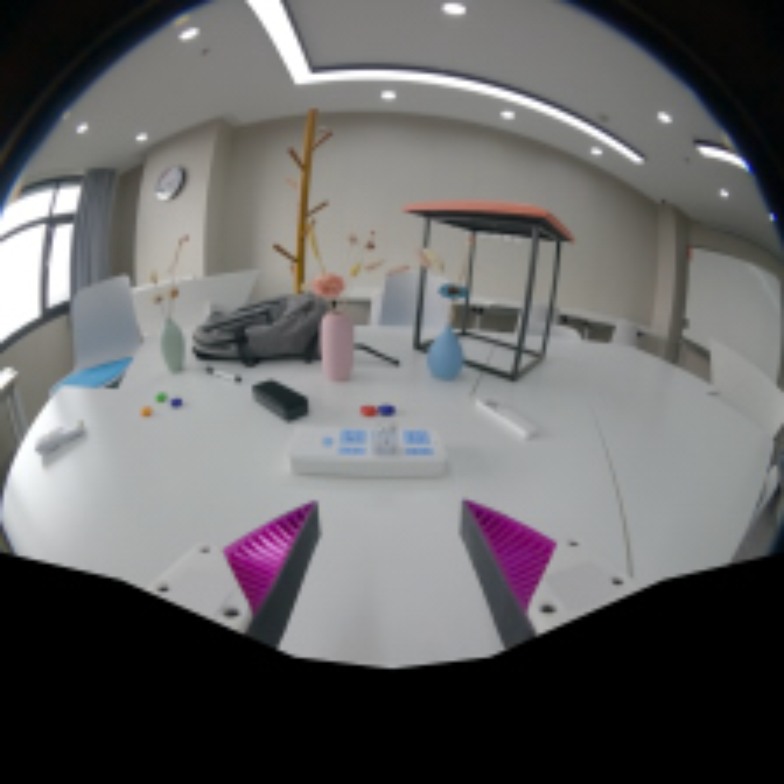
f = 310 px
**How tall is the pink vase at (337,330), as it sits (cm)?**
It stands 14.6 cm high.

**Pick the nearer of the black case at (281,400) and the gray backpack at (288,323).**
The black case, by the look of it.

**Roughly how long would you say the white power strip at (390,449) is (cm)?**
20.4 cm end to end.

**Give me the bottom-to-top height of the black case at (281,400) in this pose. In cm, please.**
Its top is 3.2 cm up.

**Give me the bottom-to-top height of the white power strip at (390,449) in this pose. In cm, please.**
It's 4.3 cm tall.

